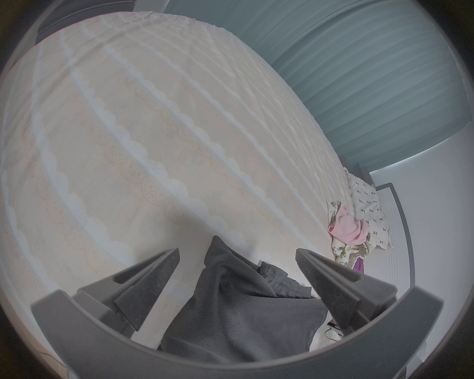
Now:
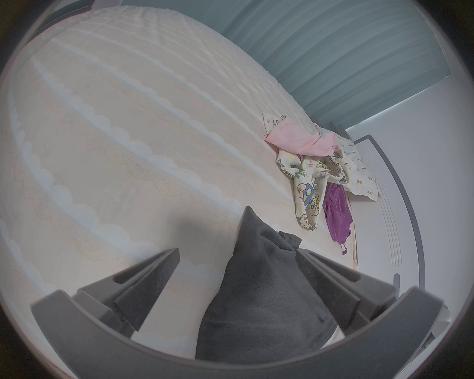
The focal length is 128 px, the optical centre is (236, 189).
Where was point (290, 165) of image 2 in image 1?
[338, 248]
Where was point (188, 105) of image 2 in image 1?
[305, 228]
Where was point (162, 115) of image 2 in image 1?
[299, 247]
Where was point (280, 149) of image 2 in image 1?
[335, 237]
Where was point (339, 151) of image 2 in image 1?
[368, 234]
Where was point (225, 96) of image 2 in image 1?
[314, 200]
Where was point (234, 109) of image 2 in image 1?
[318, 213]
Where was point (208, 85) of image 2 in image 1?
[308, 193]
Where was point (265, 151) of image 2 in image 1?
[328, 242]
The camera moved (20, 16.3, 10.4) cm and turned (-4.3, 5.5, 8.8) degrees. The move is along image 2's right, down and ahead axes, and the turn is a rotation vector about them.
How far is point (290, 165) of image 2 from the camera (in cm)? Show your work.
In image 1: (338, 248)
Lens distortion: too large to triangulate
Depth ≈ 25.1 cm
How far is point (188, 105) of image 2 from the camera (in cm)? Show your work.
In image 1: (305, 228)
Lens distortion: too large to triangulate
Depth ≈ 15.8 cm
